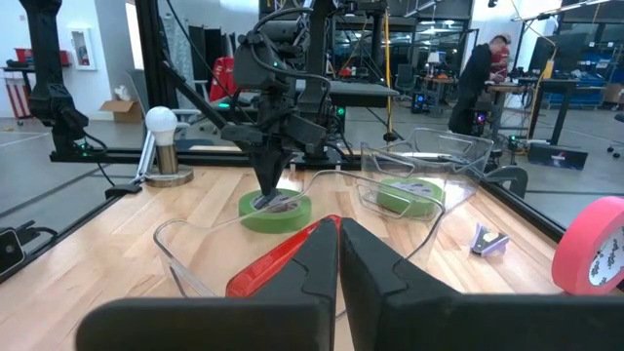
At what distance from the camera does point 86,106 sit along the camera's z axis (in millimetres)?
5046

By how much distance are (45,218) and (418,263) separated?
2728 millimetres

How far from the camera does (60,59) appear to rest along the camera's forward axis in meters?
0.72

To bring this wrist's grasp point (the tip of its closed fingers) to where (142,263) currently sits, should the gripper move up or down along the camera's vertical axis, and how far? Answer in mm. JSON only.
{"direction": "down", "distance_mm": 90}

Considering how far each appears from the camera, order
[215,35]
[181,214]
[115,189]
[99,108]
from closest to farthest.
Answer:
[181,214]
[115,189]
[99,108]
[215,35]

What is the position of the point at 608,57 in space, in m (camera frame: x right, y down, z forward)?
(4.529, -1.820, 4.743)

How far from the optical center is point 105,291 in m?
0.35

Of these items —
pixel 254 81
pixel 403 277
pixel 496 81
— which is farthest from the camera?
pixel 496 81

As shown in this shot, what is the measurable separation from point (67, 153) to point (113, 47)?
5.46 meters

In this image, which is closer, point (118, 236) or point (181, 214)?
point (118, 236)

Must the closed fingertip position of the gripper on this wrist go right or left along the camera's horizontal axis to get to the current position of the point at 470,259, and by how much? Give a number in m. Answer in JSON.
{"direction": "right", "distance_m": 0.208}

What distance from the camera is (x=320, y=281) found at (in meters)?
0.06

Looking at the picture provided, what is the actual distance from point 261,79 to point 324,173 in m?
0.35

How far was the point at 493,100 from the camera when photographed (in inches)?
181.74

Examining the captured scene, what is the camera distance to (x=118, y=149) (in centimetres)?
81.4

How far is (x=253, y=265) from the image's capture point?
11.59 inches

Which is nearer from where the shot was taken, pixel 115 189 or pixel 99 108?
pixel 115 189

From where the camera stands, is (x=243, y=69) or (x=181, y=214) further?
(x=181, y=214)

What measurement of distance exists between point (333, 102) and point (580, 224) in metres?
0.98

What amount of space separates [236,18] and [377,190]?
5666 mm

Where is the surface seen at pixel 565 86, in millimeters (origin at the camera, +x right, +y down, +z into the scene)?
(3008, -1069, 3663)

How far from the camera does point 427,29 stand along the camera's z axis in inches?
203.48

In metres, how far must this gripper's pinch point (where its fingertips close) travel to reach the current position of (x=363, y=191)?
0.54

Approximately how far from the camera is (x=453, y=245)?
0.46 metres

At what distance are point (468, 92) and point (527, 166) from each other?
48.57 inches

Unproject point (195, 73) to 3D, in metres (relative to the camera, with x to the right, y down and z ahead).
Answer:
(-1.883, -1.730, 5.246)

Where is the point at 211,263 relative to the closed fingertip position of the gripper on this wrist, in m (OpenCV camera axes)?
(-0.135, 0.091, 0.294)
